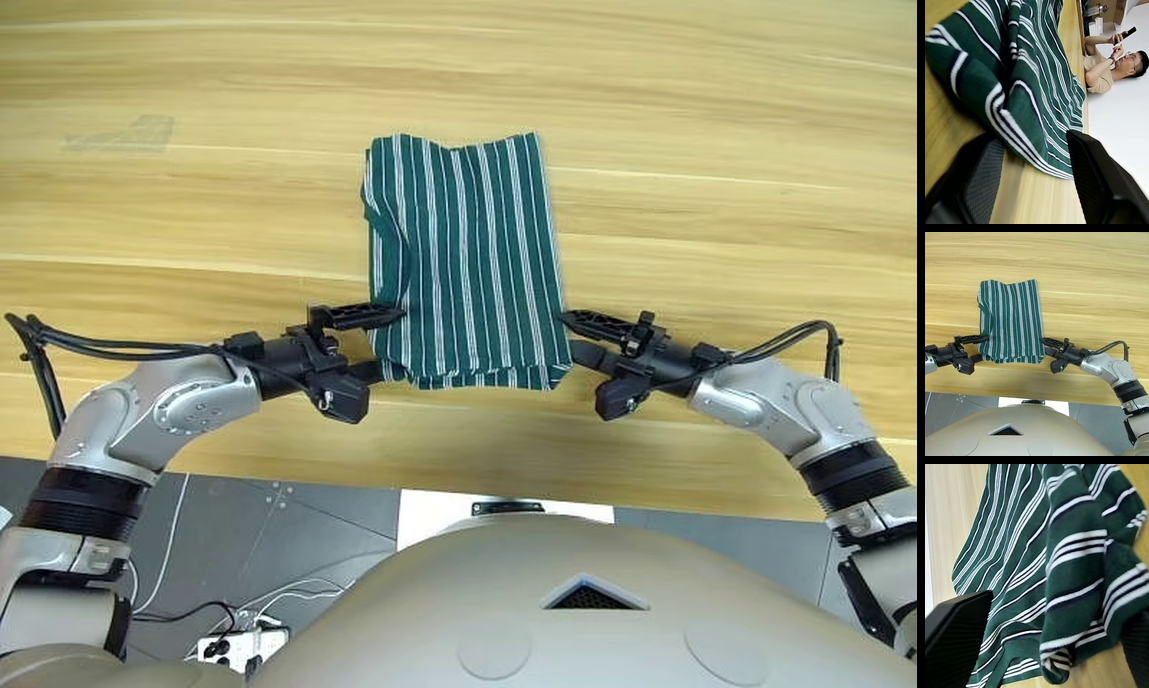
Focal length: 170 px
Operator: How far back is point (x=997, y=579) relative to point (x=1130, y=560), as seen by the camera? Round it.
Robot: 14 centimetres
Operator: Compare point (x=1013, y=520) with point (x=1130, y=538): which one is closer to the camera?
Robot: point (x=1130, y=538)
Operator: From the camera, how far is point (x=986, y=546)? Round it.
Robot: 25 centimetres
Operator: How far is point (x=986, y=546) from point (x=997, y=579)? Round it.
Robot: 6 centimetres
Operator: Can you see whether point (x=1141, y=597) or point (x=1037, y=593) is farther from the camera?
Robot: point (x=1037, y=593)
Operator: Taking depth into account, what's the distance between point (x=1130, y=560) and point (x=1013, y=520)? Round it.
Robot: 14 centimetres
